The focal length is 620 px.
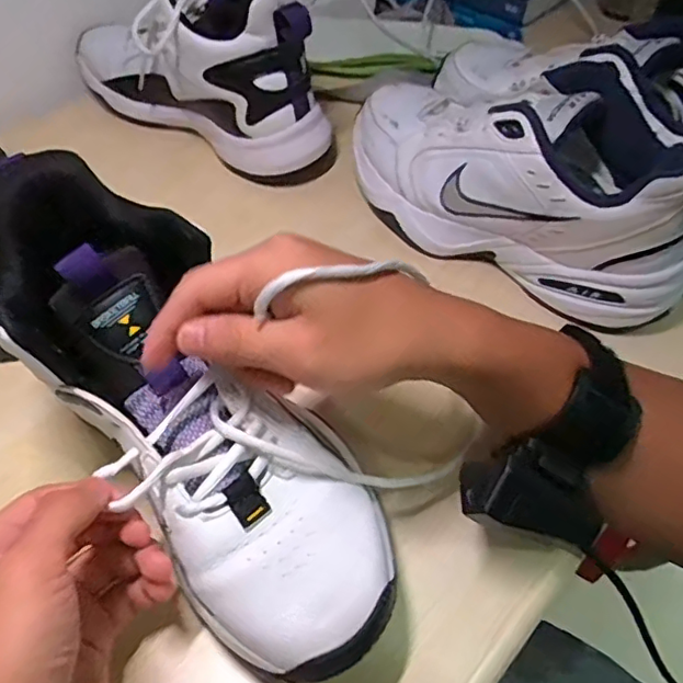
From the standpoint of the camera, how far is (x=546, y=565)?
31.8 cm

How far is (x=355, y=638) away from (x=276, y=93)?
37.9cm

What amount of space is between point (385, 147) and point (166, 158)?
1.004 feet

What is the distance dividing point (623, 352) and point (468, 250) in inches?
5.00

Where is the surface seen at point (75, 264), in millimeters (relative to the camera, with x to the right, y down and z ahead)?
(-121, -35, 285)

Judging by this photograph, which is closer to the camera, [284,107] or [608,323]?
[608,323]

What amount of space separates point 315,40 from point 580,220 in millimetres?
458

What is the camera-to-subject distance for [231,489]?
0.280 m

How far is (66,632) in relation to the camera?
21.3 centimetres

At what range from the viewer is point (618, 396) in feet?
0.942

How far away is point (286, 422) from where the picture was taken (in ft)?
1.027

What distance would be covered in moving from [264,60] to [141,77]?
5.30 inches

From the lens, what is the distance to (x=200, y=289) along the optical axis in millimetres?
268

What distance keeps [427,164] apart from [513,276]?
100mm

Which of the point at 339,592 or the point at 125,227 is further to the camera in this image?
the point at 125,227

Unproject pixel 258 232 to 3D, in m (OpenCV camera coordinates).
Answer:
(-0.070, -0.091, 0.527)

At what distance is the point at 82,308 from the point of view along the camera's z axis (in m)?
0.302

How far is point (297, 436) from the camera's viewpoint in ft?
1.019

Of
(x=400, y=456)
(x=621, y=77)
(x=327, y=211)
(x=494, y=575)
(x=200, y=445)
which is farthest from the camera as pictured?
(x=327, y=211)

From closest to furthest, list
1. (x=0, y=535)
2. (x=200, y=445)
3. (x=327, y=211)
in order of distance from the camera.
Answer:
(x=0, y=535)
(x=200, y=445)
(x=327, y=211)

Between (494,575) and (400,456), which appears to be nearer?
(494,575)

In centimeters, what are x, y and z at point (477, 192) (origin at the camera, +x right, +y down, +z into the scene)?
(8.9, -9.8, 41.2)

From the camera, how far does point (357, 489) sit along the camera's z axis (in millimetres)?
305
